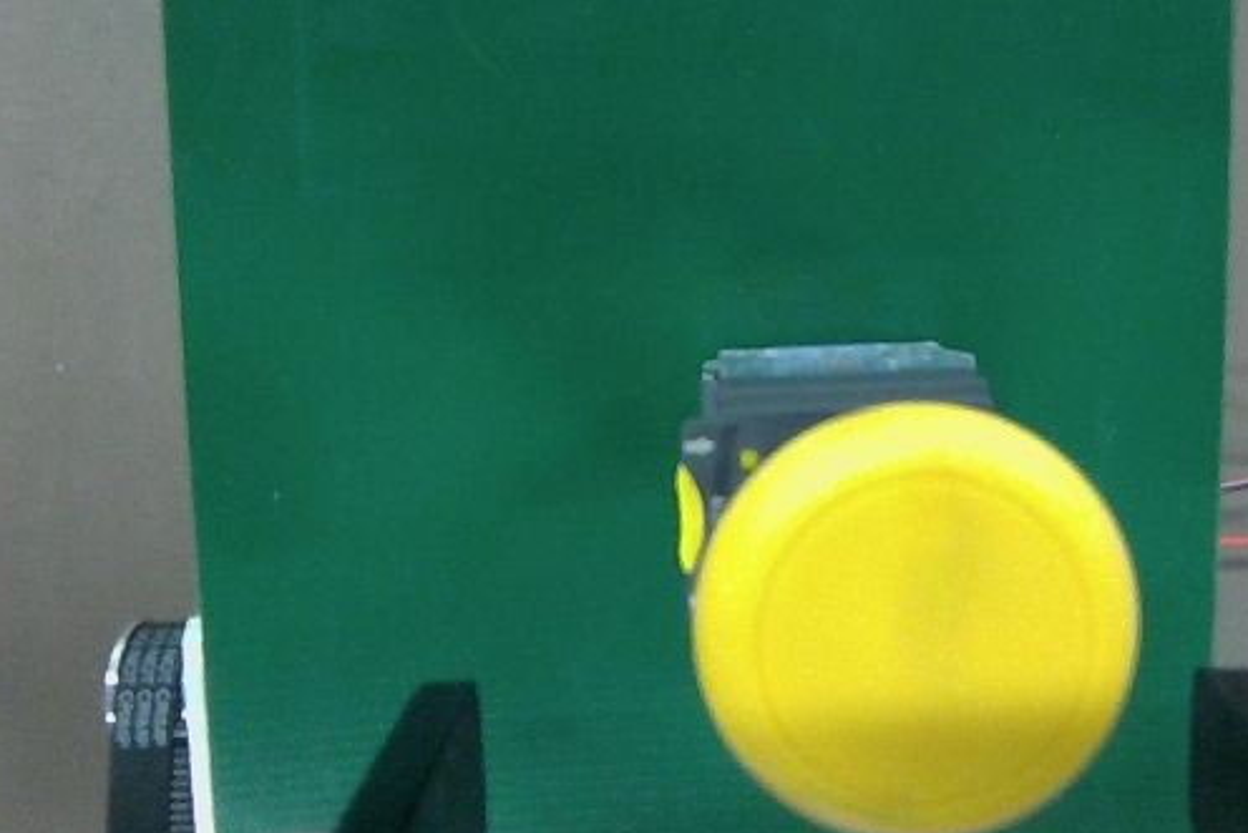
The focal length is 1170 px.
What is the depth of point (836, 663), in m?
0.123
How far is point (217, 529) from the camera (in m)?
0.164
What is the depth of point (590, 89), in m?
0.163
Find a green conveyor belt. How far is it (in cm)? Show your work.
Position in the image: (632, 26)
Edges: (182, 279), (1224, 279)
Apparent span = 1224 - 182 = 1042 px
True span ≈ 14.7 cm
Depth = focal length · true span / apparent span = 1170 · 14.7 / 1042 = 16.5 cm
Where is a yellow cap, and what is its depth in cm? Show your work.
Position in the image: (919, 607)
Edges: (695, 622), (1138, 622)
Apparent span = 1138 - 695 = 443 px
True span ≈ 4.9 cm
Depth = focal length · true span / apparent span = 1170 · 4.9 / 443 = 12.9 cm
